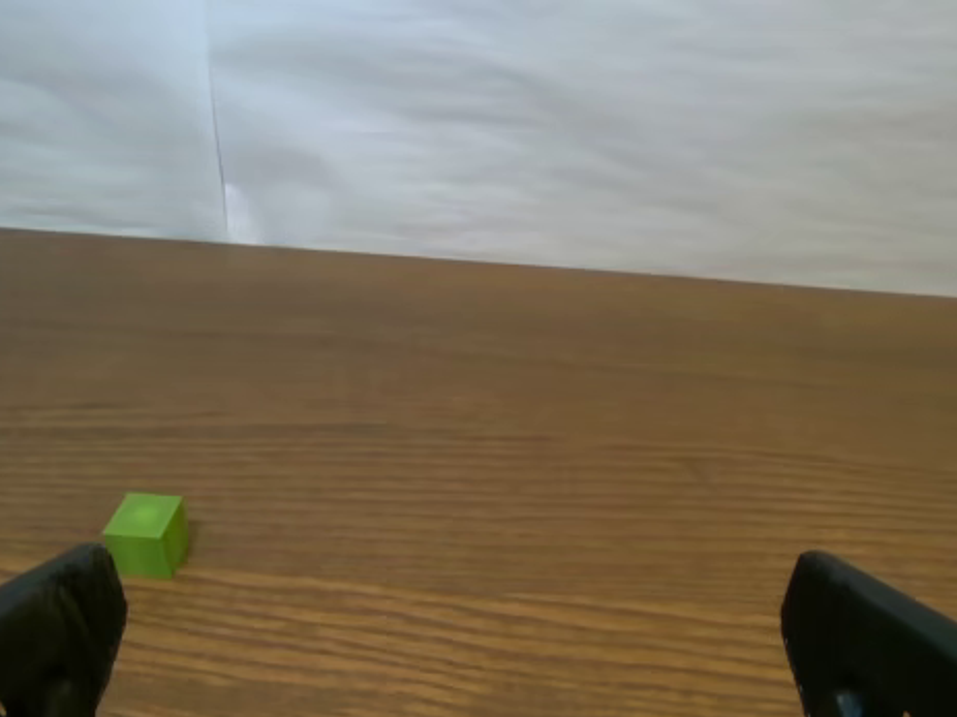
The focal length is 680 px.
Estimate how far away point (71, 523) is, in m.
0.336
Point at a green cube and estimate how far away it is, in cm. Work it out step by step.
Position in the image: (147, 525)
Edges: (145, 494), (145, 575)
Apparent span = 575 − 494 = 81 px
True span ≈ 3.7 cm
Distance = focal length × true span ÷ apparent span = 680 × 3.7 ÷ 81 = 31.1 cm
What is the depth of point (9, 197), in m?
0.633
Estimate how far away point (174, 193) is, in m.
0.621
